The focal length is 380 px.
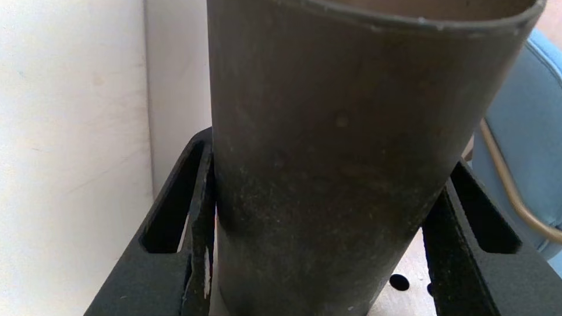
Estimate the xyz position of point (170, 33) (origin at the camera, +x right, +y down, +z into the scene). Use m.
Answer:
(-0.033, -0.037, 0.112)

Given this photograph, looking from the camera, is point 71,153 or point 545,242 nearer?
point 71,153

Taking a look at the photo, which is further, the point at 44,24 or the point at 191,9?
the point at 191,9

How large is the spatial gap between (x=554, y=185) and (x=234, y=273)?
581 millimetres

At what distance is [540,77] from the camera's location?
0.59 meters

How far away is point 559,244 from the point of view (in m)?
0.55

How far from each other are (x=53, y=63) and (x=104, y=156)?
1.27 inches

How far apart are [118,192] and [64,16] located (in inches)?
2.30

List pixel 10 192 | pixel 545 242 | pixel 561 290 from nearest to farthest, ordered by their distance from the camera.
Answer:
pixel 561 290, pixel 10 192, pixel 545 242

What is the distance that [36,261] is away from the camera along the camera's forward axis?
12.2cm

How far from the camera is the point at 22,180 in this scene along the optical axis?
0.10 m

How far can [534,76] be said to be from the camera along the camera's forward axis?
60.7 cm

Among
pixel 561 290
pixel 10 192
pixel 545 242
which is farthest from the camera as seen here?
pixel 545 242

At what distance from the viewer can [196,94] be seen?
0.14 m

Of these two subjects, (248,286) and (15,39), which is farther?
(248,286)

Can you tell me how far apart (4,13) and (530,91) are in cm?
71.2

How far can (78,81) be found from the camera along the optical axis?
0.10 meters

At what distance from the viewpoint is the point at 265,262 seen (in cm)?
10.4

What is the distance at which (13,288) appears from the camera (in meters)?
0.13

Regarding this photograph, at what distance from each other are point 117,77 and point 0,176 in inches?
1.58

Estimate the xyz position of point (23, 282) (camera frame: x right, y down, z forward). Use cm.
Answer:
(-8.6, 4.2, 12.6)

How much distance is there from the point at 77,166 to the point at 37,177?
1.0 centimetres

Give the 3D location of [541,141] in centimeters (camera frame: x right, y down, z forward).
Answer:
(39.3, -2.5, 57.1)
